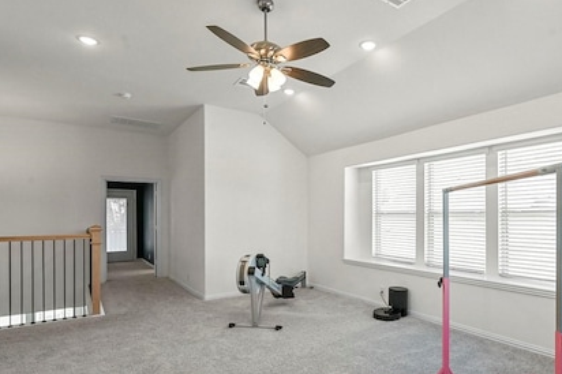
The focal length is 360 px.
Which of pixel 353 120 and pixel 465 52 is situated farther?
pixel 353 120

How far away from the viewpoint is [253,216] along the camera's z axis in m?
6.39

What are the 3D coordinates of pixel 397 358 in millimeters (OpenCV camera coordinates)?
(1123, 1642, 3147)

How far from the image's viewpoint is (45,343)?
161 inches

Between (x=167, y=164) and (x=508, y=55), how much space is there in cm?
711

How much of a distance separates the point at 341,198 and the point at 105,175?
16.6ft

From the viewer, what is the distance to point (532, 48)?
9.52 ft

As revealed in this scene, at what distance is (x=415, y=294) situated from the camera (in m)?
4.53

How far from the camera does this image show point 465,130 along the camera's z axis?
3.97 m

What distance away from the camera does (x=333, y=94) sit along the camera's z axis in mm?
4992

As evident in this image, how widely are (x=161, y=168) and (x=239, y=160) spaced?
294cm

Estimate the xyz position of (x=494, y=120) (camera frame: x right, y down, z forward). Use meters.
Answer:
(2.34, -0.72, 3.66)

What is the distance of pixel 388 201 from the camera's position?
18.1 feet

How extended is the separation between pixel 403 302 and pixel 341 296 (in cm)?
143

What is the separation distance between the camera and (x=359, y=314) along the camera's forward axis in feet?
15.3

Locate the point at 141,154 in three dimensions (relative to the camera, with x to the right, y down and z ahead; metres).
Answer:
(-2.93, -0.64, 8.42)

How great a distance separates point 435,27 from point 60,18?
3408mm

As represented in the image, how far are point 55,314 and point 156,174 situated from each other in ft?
11.7

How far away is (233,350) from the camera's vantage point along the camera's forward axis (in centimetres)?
359

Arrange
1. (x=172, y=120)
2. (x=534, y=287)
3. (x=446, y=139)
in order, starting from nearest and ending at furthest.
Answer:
1. (x=534, y=287)
2. (x=446, y=139)
3. (x=172, y=120)

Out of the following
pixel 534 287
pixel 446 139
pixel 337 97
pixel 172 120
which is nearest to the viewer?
pixel 534 287

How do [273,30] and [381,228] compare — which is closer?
[273,30]
